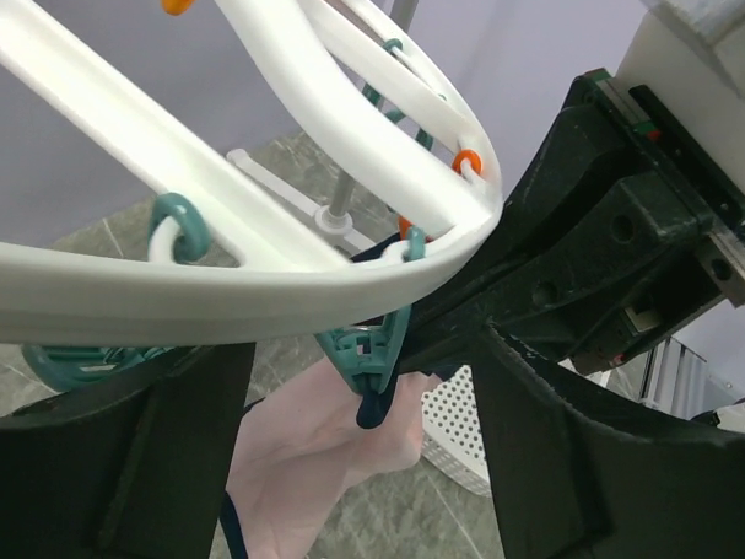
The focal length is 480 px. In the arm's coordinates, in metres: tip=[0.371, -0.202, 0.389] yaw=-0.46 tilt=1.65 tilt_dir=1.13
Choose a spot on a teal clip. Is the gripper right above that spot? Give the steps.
Teal clip: pixel (365, 353)
Spot straight below the gripper: (303, 442)
Gap right in the image ≈ 0.009 m
Gap up in the image ≈ 0.008 m
Image right, in the arm's axes = (cos(yaw), sin(yaw)) = (cos(-0.46), sin(-0.46)) = (0.896, -0.444)
Image up, in the arm's axes = (-sin(yaw), cos(yaw)) = (0.444, 0.896)
Move = gap right × image right + gap up × image up = 0.009 × (0.896, -0.444) + 0.008 × (0.444, 0.896) = (0.012, 0.003) m
Goal = tip + move = (0.371, -0.202) + (0.012, 0.003) = (0.383, -0.199) m
Distance to move = √(0.012² + 0.003²) = 0.012 m
Lined up (within 0.02 m)? 0.012 < 0.02, so yes
